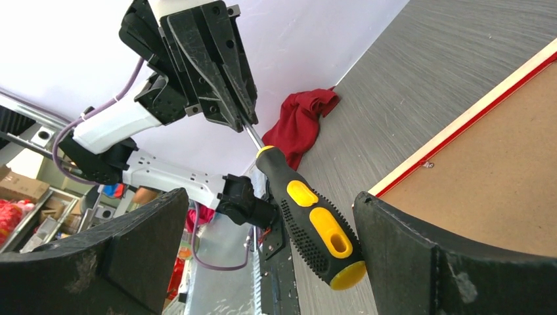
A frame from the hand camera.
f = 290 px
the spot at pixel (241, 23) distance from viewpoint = 70.3 cm
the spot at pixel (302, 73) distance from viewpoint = 79.0 cm
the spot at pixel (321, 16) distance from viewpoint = 70.8 cm
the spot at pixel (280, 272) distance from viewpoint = 55.7 cm
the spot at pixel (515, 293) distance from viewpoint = 5.2 cm
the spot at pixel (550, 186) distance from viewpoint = 25.9 cm
